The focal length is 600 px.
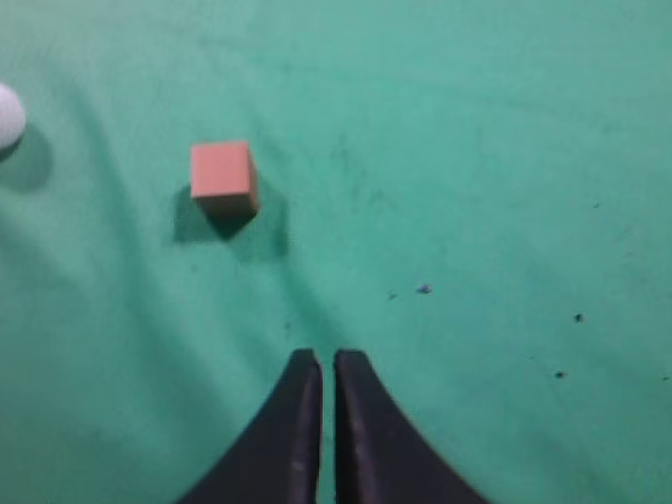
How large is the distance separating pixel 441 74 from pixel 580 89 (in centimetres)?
8.2

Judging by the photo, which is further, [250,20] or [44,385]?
[250,20]

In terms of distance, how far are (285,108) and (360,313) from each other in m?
0.135

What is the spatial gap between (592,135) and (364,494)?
1.066ft

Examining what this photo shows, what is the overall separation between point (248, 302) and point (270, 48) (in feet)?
0.553

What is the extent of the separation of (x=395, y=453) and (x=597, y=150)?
30.9cm

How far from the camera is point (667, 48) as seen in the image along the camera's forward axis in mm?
368

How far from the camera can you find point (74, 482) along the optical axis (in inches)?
11.52

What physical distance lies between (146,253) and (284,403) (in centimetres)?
25.6

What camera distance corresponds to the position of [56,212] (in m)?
0.342

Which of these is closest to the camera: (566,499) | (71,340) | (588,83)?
(566,499)

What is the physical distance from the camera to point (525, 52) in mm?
369

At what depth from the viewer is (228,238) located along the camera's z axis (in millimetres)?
331

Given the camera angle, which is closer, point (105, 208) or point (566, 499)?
point (566, 499)

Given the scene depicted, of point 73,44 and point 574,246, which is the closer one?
point 574,246

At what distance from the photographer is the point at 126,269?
1.074 ft

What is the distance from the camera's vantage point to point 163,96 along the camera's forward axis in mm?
367

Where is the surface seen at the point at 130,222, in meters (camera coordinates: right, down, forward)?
(-0.116, -0.017, 0.337)

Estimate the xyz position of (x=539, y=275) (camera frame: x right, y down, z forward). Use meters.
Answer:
(0.107, 0.012, 0.317)

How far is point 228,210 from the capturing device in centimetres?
32.8

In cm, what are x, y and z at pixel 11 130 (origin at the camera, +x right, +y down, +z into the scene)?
(-18.7, -7.0, 34.1)

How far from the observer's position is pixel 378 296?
0.316 m

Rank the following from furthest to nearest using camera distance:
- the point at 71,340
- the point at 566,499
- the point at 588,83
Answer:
the point at 588,83 > the point at 71,340 > the point at 566,499
